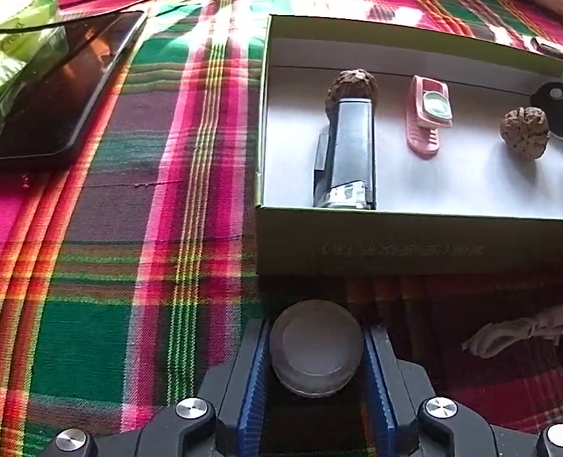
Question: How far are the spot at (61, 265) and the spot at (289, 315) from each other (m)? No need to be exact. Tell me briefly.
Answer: Between the spot at (61, 265) and the spot at (289, 315), the distance is 0.09 m.

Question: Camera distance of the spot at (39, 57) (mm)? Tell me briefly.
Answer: From the viewpoint of this photo, the spot at (39, 57) is 224 mm away.

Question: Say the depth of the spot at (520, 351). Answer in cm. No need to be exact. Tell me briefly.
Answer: The spot at (520, 351) appears at a camera distance of 13 cm.

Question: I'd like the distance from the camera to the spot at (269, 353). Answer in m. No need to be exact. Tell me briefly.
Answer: The camera sees the spot at (269, 353) at a depth of 0.11 m.

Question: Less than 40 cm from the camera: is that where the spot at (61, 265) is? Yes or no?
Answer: yes

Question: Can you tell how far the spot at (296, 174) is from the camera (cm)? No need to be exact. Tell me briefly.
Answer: The spot at (296, 174) appears at a camera distance of 17 cm.

